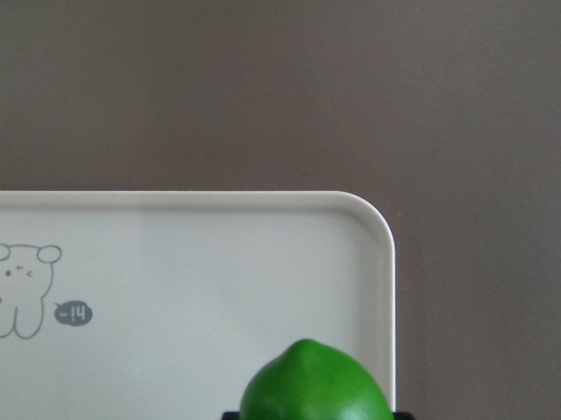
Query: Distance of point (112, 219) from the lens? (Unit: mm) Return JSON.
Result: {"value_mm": 271}
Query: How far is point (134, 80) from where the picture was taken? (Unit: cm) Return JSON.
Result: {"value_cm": 28.7}
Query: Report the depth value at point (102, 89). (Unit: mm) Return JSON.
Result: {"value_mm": 291}
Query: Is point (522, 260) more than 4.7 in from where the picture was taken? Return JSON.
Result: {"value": true}
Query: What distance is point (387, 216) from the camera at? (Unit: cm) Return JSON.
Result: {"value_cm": 23.8}
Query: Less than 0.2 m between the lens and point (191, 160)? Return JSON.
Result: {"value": false}
